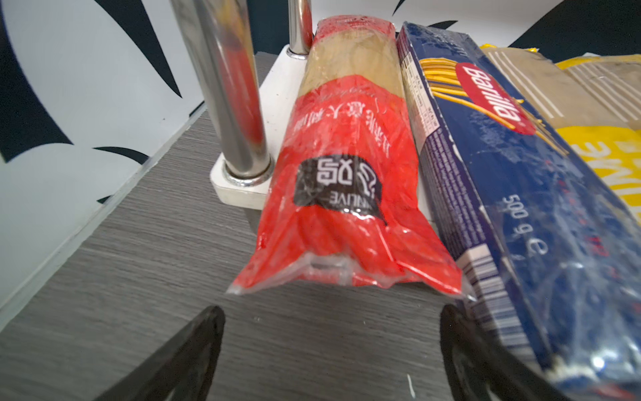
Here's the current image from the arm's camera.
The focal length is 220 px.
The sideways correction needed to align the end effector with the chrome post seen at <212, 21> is 1.5 inches left.
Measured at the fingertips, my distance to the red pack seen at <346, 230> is 1.7 inches.
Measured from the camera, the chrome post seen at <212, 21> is 3.0 inches away.
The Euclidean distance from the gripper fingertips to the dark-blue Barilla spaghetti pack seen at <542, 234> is 3.3 inches.
